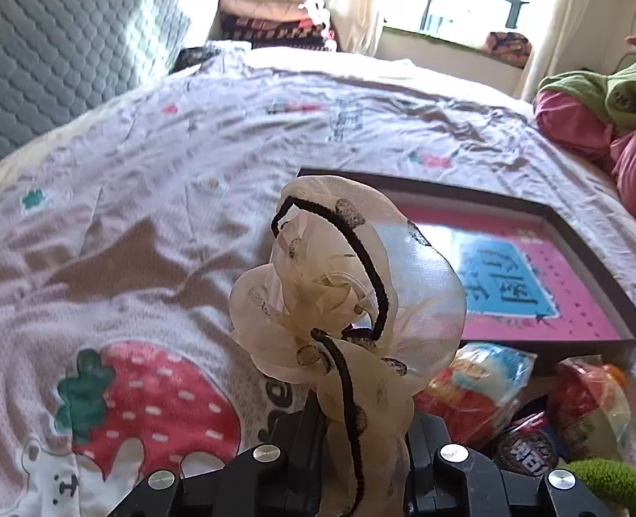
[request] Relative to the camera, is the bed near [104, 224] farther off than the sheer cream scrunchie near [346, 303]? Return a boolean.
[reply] true
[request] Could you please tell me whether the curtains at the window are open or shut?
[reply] The curtains are open, letting daylight in.
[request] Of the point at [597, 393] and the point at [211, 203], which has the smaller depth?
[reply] the point at [597, 393]
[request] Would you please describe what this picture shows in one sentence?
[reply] A black gripper holds a sheer cream fabric item with black trim above a bed with a strawberry-patterned cover, where a dark-edged tray or box with a pink and blue design and some small colourful packets are also lying.
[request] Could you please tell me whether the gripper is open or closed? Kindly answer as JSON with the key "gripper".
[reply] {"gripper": "closed"}
